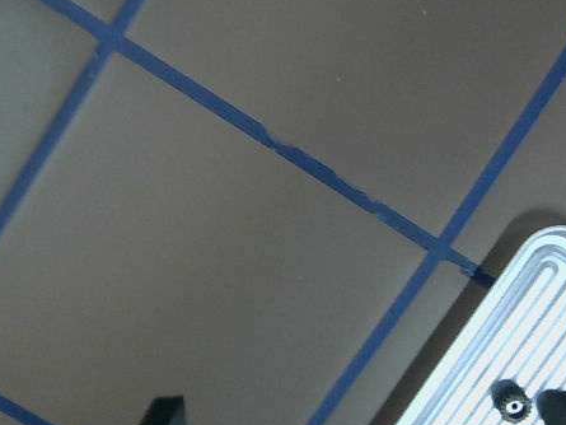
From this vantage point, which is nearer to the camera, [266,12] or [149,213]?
[266,12]

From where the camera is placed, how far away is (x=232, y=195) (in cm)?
36.9

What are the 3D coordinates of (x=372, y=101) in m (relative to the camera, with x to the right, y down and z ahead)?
(0.054, -0.068, 0.355)

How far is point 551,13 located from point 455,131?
0.293ft

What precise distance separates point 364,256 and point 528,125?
129 mm

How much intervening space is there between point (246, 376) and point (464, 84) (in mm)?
230

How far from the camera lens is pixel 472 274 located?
371 millimetres

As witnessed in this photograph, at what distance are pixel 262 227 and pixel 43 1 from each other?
7.31 inches

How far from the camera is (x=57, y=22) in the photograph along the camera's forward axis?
13.97 inches

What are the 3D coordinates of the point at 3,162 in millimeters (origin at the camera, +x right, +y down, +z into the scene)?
(-171, -31, 371)

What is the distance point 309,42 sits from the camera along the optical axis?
35.0 cm

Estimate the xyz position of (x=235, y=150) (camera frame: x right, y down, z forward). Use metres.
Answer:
(-0.029, -0.038, 0.364)

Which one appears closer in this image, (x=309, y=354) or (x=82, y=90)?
(x=82, y=90)

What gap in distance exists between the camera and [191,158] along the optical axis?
36.6 centimetres

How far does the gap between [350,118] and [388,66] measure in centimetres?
3.9

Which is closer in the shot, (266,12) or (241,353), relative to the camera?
(266,12)

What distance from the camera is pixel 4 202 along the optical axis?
0.375 metres

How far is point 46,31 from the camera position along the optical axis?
1.168 ft

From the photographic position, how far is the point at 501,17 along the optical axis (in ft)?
1.123

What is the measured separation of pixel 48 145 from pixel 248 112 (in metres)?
0.123

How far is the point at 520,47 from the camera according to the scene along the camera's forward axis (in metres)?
0.345
